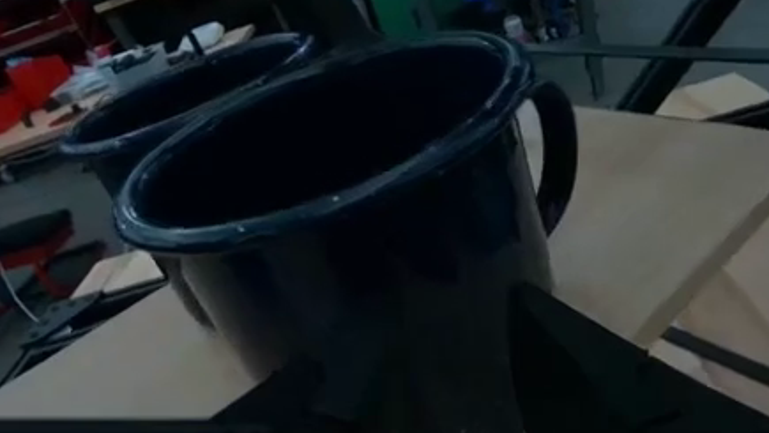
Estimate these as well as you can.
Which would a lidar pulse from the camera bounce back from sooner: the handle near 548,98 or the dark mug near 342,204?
the dark mug
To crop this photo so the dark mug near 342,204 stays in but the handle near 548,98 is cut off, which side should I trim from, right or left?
right
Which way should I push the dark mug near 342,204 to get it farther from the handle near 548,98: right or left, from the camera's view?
left
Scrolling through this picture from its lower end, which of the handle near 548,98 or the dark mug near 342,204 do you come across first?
the dark mug
